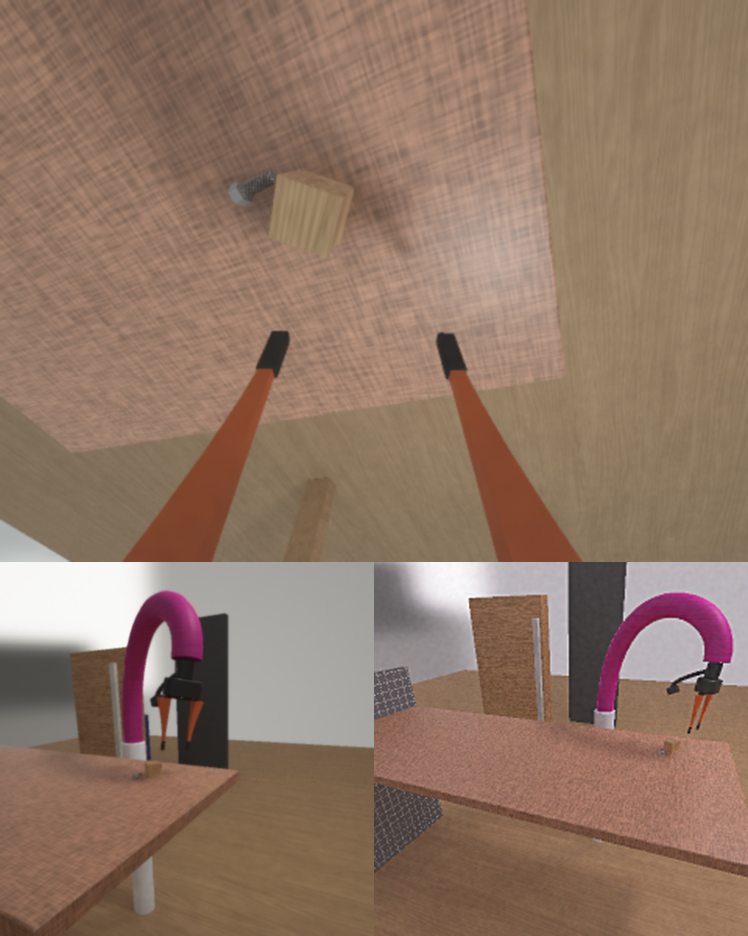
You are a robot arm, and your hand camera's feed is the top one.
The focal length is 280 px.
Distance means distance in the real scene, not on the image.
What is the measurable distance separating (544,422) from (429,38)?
1.503m

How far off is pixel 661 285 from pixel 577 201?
42.2 cm

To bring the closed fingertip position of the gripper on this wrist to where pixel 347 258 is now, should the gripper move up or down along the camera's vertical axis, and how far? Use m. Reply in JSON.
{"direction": "up", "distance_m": 0.043}

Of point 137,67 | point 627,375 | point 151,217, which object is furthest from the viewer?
point 627,375

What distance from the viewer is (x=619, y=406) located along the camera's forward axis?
112.9 centimetres

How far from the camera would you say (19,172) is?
192 millimetres

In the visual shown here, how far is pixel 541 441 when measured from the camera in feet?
4.187

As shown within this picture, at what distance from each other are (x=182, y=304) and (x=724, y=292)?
142.6cm

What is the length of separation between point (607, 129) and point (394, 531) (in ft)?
7.814

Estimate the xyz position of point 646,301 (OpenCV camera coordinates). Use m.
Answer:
(0.910, 0.071, 0.920)

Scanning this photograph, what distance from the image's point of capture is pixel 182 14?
0.141 metres

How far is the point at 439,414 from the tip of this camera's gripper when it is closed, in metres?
1.326

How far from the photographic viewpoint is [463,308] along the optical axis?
19.7cm

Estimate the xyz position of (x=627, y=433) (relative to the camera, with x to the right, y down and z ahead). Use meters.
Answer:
(1.098, 0.661, 1.192)

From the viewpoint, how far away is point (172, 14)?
14.1 centimetres

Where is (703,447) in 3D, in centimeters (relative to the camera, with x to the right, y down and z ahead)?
(140.6, 70.7, 117.4)

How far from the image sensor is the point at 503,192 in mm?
160

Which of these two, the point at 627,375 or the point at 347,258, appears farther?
the point at 627,375

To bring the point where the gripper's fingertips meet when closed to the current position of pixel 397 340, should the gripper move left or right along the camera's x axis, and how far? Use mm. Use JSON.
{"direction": "right", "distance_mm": 24}

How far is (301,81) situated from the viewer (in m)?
0.148

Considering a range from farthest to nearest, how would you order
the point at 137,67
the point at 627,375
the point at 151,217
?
the point at 627,375, the point at 151,217, the point at 137,67

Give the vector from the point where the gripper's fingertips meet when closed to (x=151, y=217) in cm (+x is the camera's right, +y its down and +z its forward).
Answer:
(-15.2, -7.2, 6.1)

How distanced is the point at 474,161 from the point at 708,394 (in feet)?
5.237

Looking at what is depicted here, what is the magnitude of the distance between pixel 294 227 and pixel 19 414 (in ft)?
9.273

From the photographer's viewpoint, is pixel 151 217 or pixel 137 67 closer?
pixel 137 67

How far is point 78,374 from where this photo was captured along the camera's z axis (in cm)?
28.6

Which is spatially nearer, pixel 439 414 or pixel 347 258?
pixel 347 258
